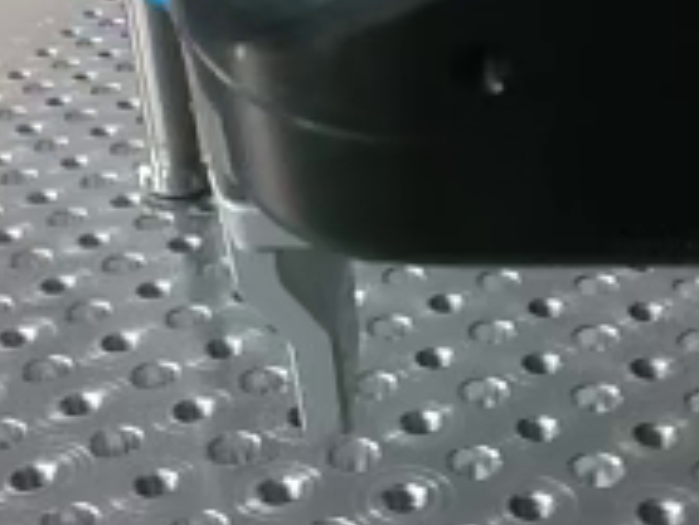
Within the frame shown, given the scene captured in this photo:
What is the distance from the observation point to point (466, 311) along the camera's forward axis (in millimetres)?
227

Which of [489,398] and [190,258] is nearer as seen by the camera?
[489,398]

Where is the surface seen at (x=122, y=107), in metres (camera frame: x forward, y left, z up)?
(0.335, 0.063, 0.043)

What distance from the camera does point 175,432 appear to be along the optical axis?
0.647 feet

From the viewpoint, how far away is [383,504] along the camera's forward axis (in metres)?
0.178

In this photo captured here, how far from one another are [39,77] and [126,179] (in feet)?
0.271

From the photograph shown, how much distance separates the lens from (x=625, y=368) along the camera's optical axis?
0.206m

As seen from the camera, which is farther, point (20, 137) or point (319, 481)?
point (20, 137)

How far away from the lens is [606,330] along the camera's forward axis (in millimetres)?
218

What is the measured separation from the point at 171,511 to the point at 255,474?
1.5cm

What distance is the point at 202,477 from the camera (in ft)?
0.610

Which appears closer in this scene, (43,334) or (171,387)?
(171,387)

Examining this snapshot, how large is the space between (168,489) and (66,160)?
0.139 metres

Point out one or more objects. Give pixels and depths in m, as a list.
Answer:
- upright metal post (149,47): 0.263 m

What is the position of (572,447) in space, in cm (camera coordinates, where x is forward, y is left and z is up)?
(18.6, -3.7, -3.1)

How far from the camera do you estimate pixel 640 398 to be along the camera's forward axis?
0.197 meters

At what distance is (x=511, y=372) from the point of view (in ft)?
0.679

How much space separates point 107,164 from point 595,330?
13.8 centimetres
